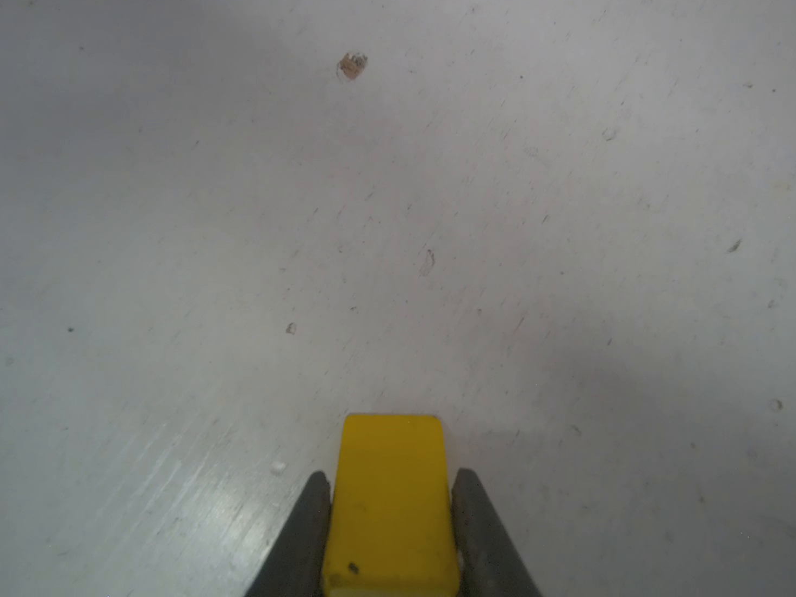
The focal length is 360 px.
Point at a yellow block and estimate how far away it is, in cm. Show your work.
Position in the image: (389, 546)
Edges: (332, 505), (449, 505)
Span in pixels = 449 - 332 = 117 px
Real span ≈ 2.8 cm
Distance from the camera = focal length × real span / span in pixels = 360 × 2.8 / 117 = 8.6 cm
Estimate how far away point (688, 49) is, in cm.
13.2
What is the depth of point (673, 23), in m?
0.134
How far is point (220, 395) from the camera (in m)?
0.110
